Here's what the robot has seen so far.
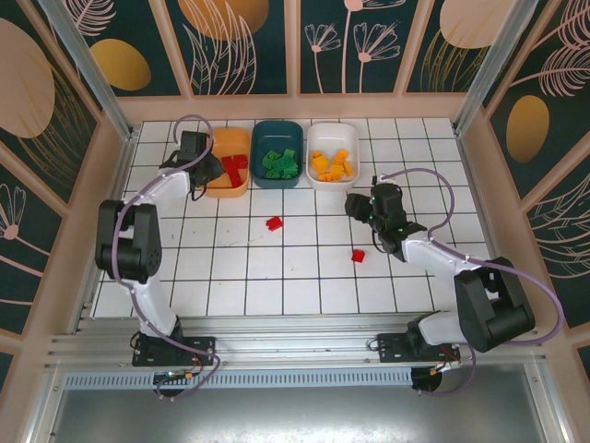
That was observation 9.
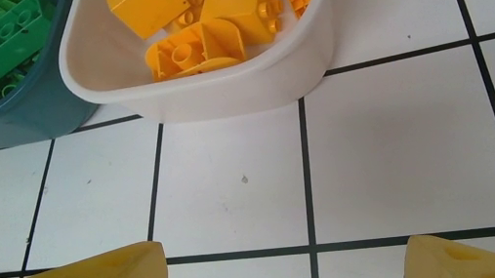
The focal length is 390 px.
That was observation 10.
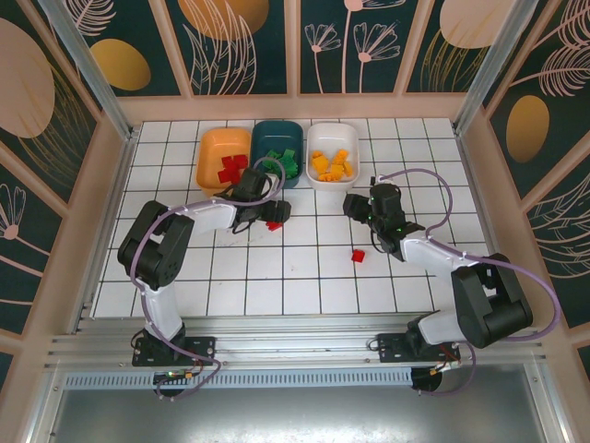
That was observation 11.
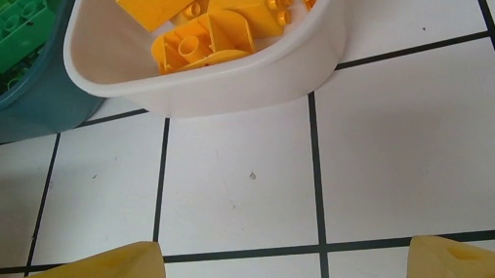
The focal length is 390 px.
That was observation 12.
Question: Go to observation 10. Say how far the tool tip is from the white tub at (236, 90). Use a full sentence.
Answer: From the end effector fingertips to the white tub at (236, 90) it is 11.7 cm.

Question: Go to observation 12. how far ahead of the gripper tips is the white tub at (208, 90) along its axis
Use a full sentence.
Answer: Moving straight along its axis, the tool tip reaches the level of the white tub at (208, 90) after 11.4 cm.

